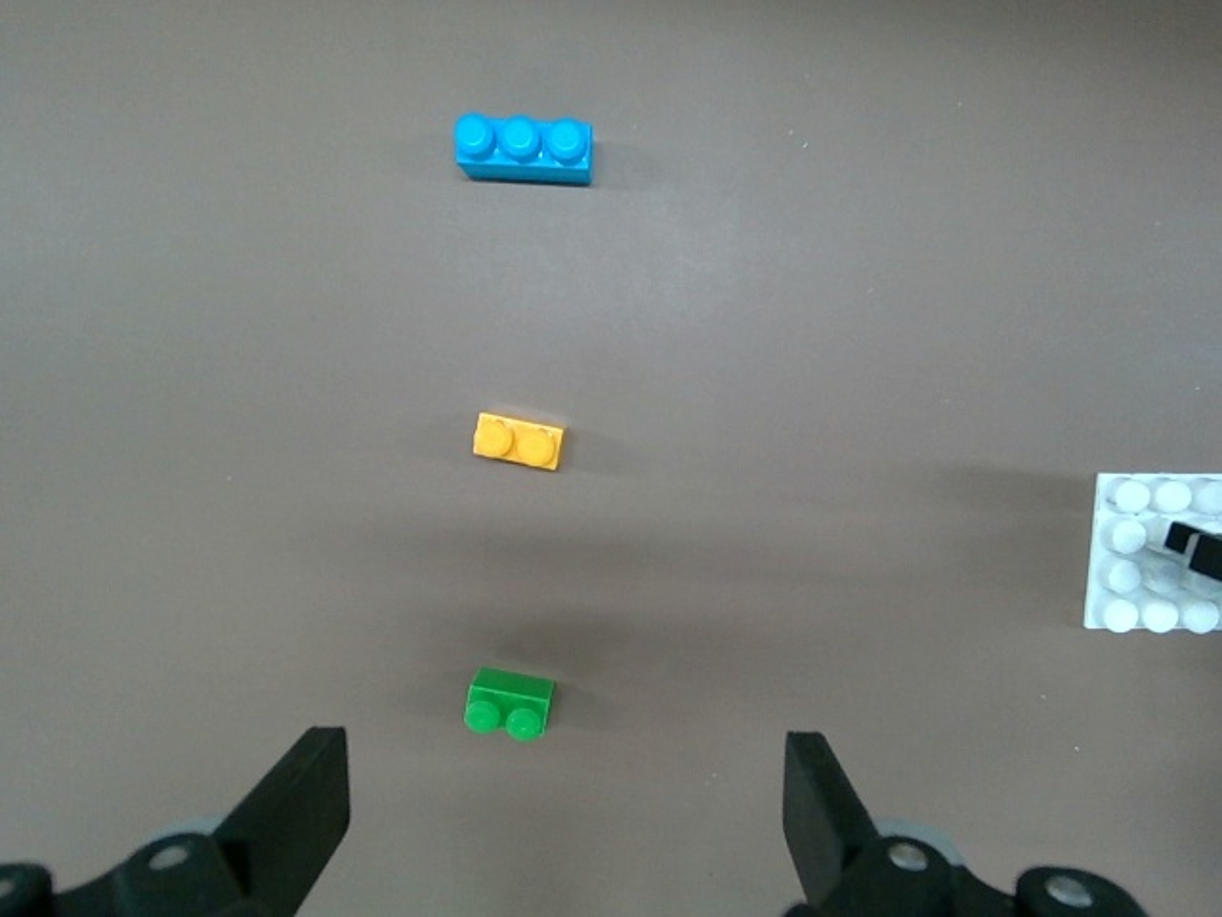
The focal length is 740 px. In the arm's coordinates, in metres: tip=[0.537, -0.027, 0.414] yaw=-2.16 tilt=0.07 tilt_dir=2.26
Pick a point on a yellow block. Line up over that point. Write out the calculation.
Yellow block: pixel (503, 438)
Going straight down, the gripper lands at: (615, 461)
Gap right in the picture ≈ -0.080 m
Gap up in the picture ≈ 0.025 m
Picture right, in the arm's axes = (cos(yaw), sin(yaw)) = (cos(-2.16), sin(-2.16)) = (-0.556, -0.831)
Picture up, in the arm's axes = (-sin(yaw), cos(yaw)) = (0.831, -0.556)
Move = gap right × picture right + gap up × picture up = -0.080 × (-0.556, -0.831) + 0.025 × (0.831, -0.556) = (0.065, 0.053) m
Target = tip + move = (0.537, -0.027) + (0.065, 0.053) = (0.602, 0.026) m
Length of the move = √(0.065² + 0.053²) = 0.084 m
Lined up before the move (within 0.02 m)? 0.084 ≥ 0.02, so no
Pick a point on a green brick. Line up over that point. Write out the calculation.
Green brick: pixel (510, 702)
Going straight down, the gripper lands at: (615, 461)
Gap right in the picture ≈ -0.082 m
Gap up in the picture ≈ -0.179 m
Picture right, in the arm's axes = (cos(yaw), sin(yaw)) = (cos(-2.16), sin(-2.16)) = (-0.556, -0.831)
Picture up, in the arm's axes = (-sin(yaw), cos(yaw)) = (0.831, -0.556)
Move = gap right × picture right + gap up × picture up = -0.082 × (-0.556, -0.831) + (-0.179) × (0.831, -0.556) = (-0.103, 0.168) m
Target = tip + move = (0.537, -0.027) + (-0.103, 0.168) = (0.434, 0.141) m
Length of the move = √((-0.103)² + 0.168²) = 0.197 m
Lined up before the move (within 0.02 m)? 0.197 ≥ 0.02, so no
